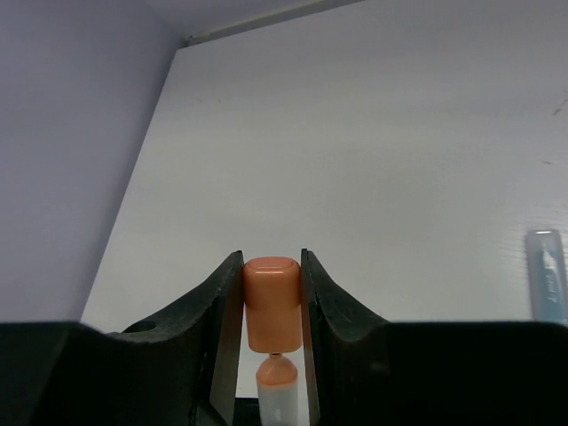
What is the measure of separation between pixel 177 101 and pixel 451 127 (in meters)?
0.493

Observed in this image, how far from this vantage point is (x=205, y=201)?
531 millimetres

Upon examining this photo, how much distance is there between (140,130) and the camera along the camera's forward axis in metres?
0.705

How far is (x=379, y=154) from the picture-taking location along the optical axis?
399 mm

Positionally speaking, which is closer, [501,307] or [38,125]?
[501,307]

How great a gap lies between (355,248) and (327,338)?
32.2 cm

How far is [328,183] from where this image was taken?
424 mm

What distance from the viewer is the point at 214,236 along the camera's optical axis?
0.499 meters

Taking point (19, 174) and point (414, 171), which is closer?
point (414, 171)

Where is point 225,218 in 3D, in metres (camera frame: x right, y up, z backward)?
(-0.084, -0.005, -0.497)

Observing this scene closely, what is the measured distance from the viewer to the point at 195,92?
637mm

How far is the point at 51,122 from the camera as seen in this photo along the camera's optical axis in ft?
1.887

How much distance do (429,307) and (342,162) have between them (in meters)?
0.191

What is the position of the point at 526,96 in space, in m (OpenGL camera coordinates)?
(0.233, 0.115, -0.334)

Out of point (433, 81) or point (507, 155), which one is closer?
point (507, 155)

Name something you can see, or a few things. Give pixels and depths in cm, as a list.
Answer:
- stubby orange cap (272, 302): 14.1 cm

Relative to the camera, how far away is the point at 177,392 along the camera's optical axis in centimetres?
5.9

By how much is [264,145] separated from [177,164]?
181 mm
